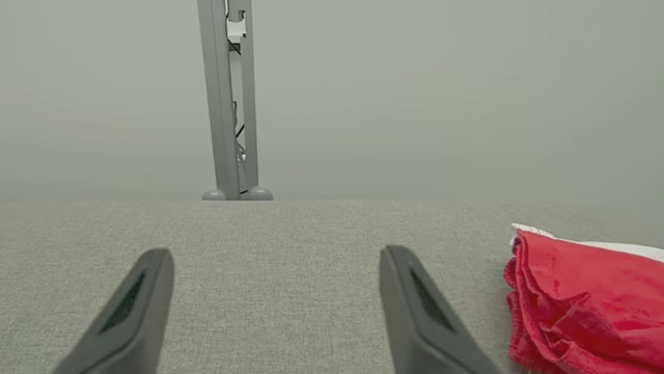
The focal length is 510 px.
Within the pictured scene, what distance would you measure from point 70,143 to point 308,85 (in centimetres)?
37.1

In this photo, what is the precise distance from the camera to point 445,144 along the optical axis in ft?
2.59

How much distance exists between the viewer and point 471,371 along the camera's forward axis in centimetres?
7.7

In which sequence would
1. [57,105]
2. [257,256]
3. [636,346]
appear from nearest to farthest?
1. [636,346]
2. [257,256]
3. [57,105]

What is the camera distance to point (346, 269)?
382 millimetres

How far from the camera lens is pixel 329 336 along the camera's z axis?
1.023 ft

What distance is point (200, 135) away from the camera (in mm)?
755

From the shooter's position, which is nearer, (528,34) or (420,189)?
(528,34)

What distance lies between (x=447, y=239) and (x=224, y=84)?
0.43 meters

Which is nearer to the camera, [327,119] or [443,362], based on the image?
[443,362]

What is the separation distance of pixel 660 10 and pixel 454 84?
0.27 m

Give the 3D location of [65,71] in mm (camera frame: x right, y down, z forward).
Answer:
(-378, -166, 697)

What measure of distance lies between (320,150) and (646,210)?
0.52m

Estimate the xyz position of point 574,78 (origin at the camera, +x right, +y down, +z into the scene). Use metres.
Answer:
(0.330, -0.148, 0.757)

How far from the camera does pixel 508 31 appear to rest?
2.380ft

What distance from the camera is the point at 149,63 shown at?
0.70 meters

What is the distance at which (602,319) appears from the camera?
0.25m

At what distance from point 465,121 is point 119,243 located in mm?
540

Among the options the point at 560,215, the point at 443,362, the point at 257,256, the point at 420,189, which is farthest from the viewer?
the point at 420,189

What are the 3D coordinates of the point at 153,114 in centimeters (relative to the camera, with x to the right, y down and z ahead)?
(-26.3, -10.7, 73.4)

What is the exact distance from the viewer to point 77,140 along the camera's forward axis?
0.74m

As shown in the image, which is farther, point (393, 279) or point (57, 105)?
point (57, 105)

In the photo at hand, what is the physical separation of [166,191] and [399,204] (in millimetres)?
438
